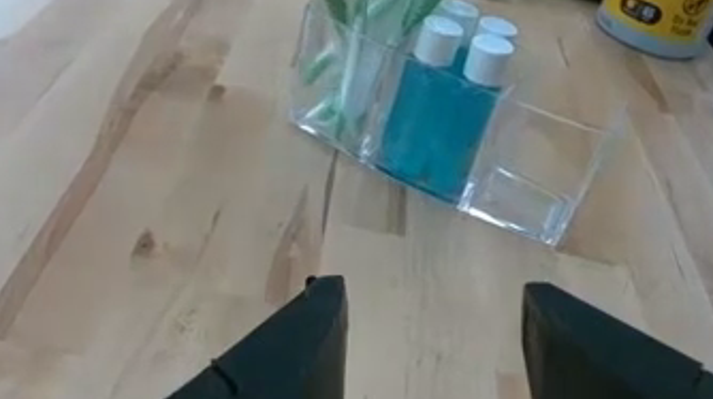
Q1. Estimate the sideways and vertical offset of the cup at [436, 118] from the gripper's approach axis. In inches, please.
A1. right 0.8, then down 1.1

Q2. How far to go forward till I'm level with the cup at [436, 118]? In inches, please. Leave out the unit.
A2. 9.1

